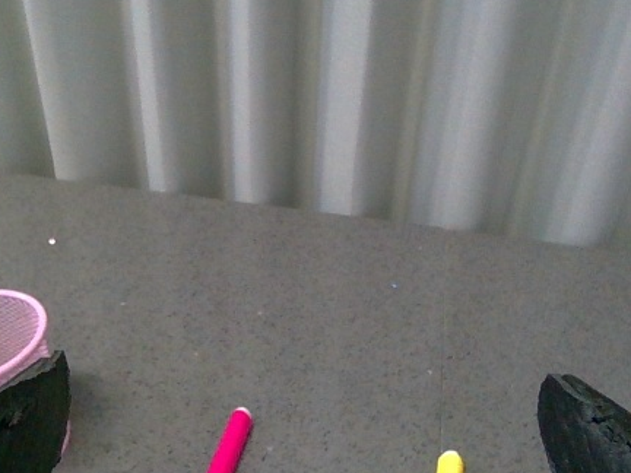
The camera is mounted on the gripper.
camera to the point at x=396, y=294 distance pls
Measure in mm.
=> Roughly 551 mm.
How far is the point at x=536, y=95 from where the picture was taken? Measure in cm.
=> 61.1 cm.
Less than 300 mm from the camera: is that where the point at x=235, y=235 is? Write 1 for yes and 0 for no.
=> 0
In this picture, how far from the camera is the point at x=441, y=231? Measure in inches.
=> 26.3 in, roughly.
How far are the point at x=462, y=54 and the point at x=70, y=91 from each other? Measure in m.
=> Around 0.447 m.
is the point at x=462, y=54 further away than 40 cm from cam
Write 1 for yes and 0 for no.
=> 1
